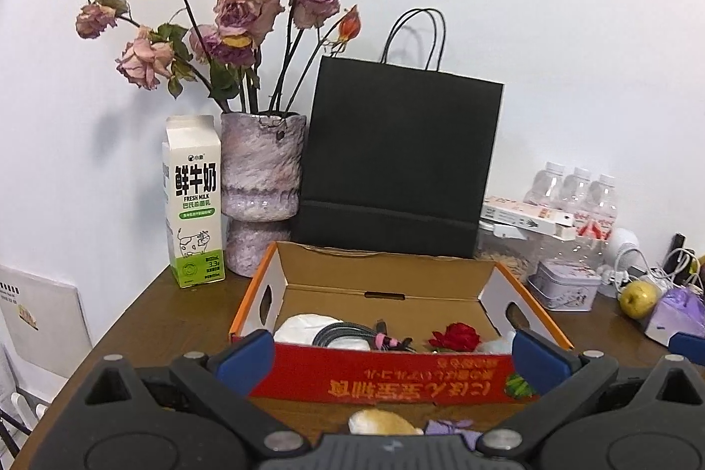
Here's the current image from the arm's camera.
Q: Suppose a robot must pull the green-and-white milk carton at column 191, row 147, not push it, so it ends up further off-centre in the image. Which side of the green-and-white milk carton at column 191, row 147 should the gripper hold, left or right?
A: left
Q: Would a gripper nudging the green-and-white milk carton at column 191, row 147 straight to the image's vertical midline push it right or left?
A: right
